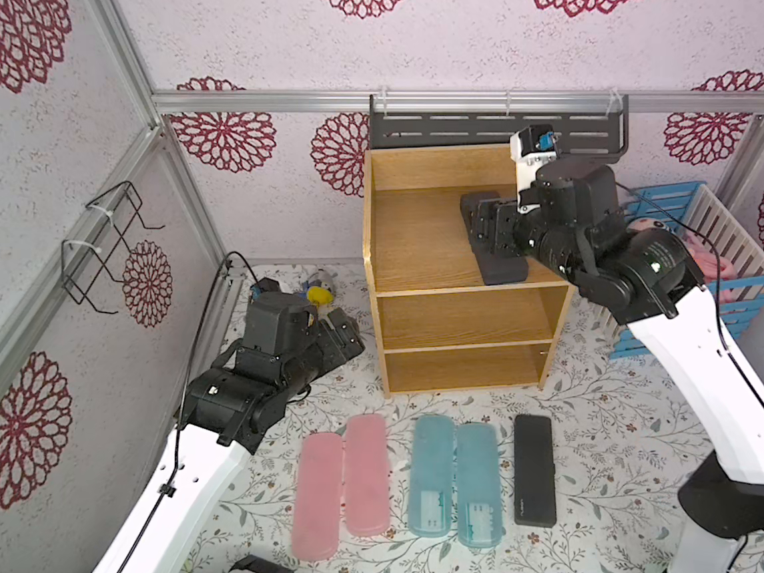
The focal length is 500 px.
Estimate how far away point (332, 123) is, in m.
1.003
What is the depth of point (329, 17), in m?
0.850
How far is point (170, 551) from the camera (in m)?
0.415
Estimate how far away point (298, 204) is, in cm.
115.7
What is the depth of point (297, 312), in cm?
53.1
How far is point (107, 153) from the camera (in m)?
0.853
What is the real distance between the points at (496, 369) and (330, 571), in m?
0.470
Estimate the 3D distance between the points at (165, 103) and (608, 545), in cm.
112.8
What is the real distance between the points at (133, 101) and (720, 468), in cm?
108.5
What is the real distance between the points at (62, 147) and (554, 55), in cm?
82.5
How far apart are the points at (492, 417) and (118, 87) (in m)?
0.914
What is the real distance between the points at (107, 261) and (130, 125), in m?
0.292
